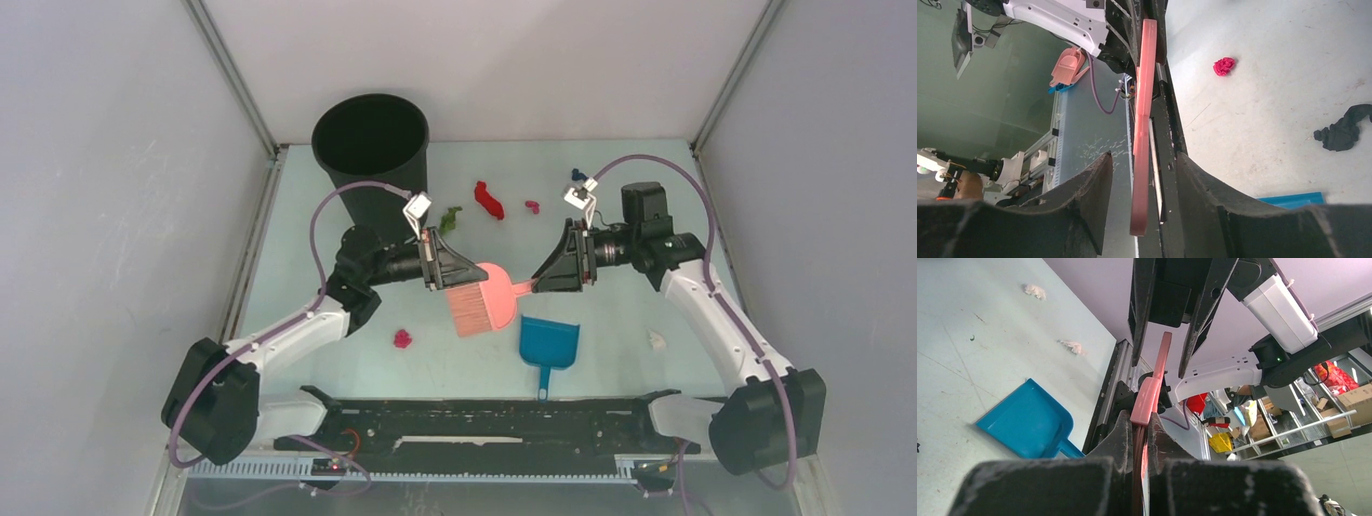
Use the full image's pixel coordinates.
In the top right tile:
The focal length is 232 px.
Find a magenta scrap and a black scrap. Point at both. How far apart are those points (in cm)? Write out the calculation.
Magenta scrap: pixel (1223, 65), depth ≈ 42.9 cm
Black scrap: pixel (1344, 131), depth ≈ 27.8 cm
Offset in the image plane ≈ 15.3 cm
Depth offset = 42.9 − 27.8 = 15.1 cm
Straight-line distance = √(offset in the image plane² + depth offset²) = √(15.3² + 15.1²) = 21.5 cm
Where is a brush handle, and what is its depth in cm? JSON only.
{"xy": [1142, 133], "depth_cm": 14.6}
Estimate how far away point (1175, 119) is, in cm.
49.6
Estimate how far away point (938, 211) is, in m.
0.033
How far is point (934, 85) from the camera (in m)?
1.158
